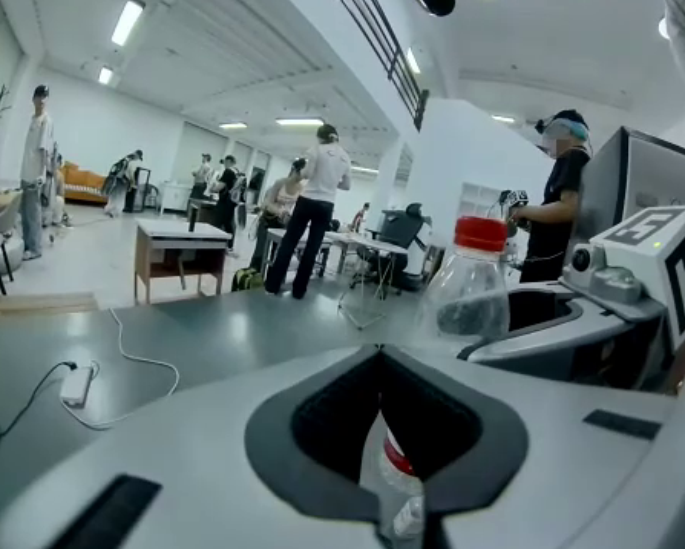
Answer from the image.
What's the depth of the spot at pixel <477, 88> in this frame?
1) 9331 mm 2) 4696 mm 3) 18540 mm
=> 2) 4696 mm
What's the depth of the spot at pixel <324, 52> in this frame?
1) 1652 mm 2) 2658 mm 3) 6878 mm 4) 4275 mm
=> 1) 1652 mm
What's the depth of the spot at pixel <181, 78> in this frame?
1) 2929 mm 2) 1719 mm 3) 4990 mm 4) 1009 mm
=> 1) 2929 mm
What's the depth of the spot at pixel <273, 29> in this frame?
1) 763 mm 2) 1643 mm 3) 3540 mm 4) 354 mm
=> 2) 1643 mm
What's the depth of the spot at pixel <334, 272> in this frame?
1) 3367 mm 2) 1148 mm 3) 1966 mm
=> 1) 3367 mm
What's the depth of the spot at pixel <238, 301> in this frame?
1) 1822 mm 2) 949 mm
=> 1) 1822 mm
